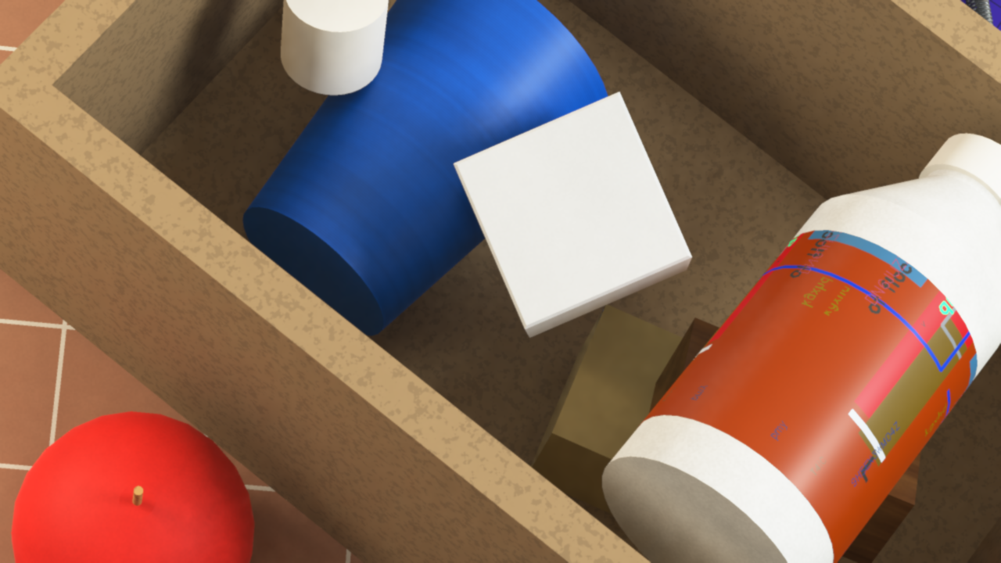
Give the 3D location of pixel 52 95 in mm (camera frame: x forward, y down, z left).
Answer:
(692, -48, 116)

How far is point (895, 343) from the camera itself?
27.31 inches

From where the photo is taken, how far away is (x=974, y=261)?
710mm

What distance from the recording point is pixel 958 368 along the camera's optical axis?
2.322 ft

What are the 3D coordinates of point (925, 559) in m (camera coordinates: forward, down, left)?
(0.811, 0.084, -0.129)

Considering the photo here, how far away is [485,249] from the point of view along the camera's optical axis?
82.4 centimetres

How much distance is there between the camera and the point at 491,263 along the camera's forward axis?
822 mm

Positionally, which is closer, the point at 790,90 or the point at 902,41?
the point at 902,41

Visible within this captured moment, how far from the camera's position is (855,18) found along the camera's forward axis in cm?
76.0

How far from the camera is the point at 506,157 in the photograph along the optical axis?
715 mm

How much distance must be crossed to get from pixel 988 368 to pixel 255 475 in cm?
23.2

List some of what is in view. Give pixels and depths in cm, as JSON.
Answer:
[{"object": "cube", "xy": [574, 214], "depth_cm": 71.3}, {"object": "cap", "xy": [333, 43], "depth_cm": 74.5}]

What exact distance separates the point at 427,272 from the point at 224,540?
0.099 metres

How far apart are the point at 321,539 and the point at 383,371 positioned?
0.397 feet

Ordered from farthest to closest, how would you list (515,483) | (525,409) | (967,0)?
(967,0) → (525,409) → (515,483)

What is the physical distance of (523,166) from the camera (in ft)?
2.345

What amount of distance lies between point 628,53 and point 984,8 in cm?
11.9

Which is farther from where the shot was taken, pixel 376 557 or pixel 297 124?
pixel 297 124
